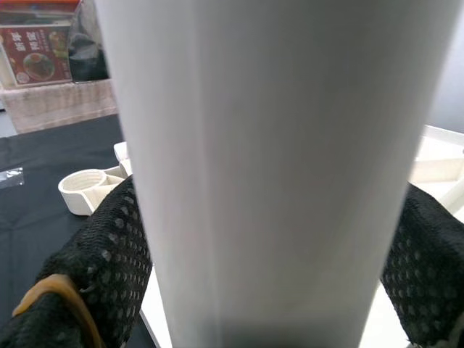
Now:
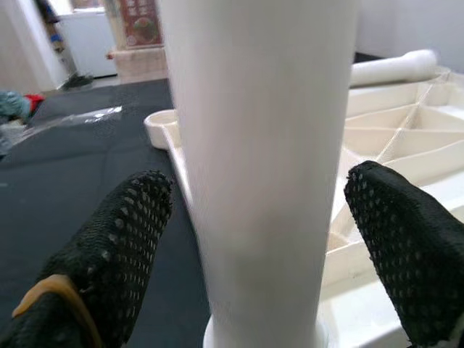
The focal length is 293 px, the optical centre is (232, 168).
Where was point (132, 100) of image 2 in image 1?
[35, 156]
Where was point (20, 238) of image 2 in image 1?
out of view
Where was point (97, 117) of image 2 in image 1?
out of view
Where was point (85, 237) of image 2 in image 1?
on the gripper
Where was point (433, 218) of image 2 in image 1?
on the gripper
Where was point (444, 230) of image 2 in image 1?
on the gripper
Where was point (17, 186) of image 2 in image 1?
out of view
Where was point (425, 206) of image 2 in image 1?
on the gripper
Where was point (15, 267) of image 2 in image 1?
out of view
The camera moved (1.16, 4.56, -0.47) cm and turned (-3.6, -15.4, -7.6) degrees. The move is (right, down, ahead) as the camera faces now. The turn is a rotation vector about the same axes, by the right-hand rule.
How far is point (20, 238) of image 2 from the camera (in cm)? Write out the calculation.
In image 1: out of view, so can't triangulate
Estimated depth ≈ 27.9 cm
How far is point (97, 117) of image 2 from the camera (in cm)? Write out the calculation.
In image 1: out of view, so can't triangulate
Estimated depth ≈ 53.9 cm
